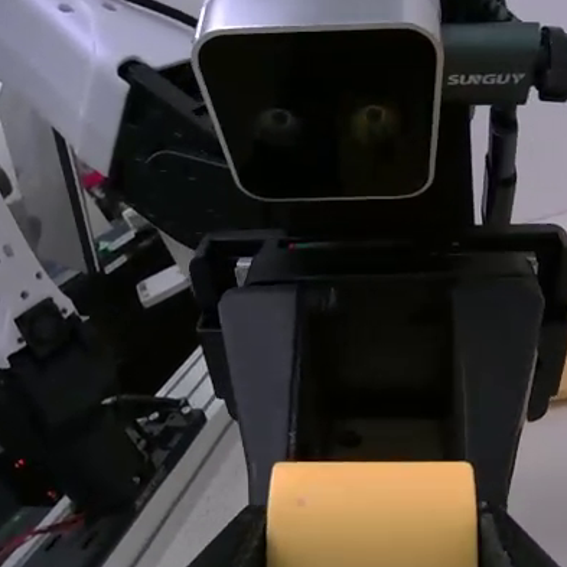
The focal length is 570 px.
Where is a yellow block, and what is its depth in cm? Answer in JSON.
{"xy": [371, 540], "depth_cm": 8.4}
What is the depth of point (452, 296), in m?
0.13
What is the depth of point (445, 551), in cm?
8.3
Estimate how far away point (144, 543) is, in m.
0.43
